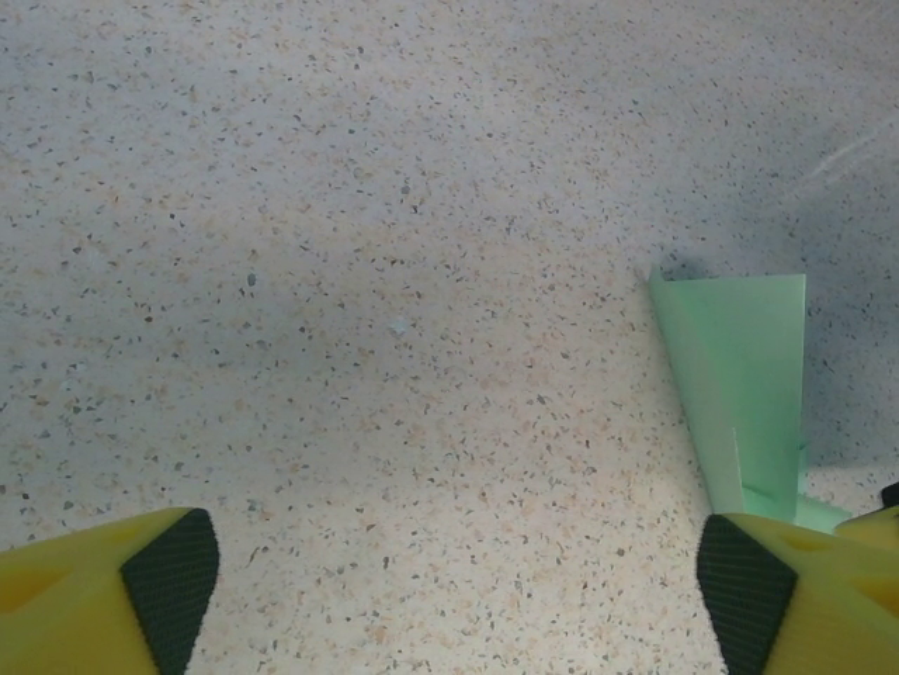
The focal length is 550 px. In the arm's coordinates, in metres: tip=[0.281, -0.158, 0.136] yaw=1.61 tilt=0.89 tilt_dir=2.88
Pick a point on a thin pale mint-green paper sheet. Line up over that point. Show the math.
Thin pale mint-green paper sheet: at (732, 331)
Spot straight below the gripper: (341, 539)
Error right in the picture: about 0.169 m
Error up in the picture: about 0.092 m
Picture right, in the arm's axes = (cos(yaw), sin(yaw)) = (cos(1.61), sin(1.61)) = (-0.039, 0.999)
Picture up, in the arm's axes = (-sin(yaw), cos(yaw)) = (-0.999, -0.039)
Move = error right * picture right + error up * picture up = 0.169 * (-0.039, 0.999) + 0.092 * (-0.999, -0.039) = (-0.098, 0.165) m
New position = tip + move = (0.281, -0.158) + (-0.098, 0.165) = (0.183, 0.007) m
Distance to move = sqrt((-0.098)^2 + 0.165^2) = 0.192 m
Lined up before the move (within 0.02 m)? 0.192 >= 0.02, so no
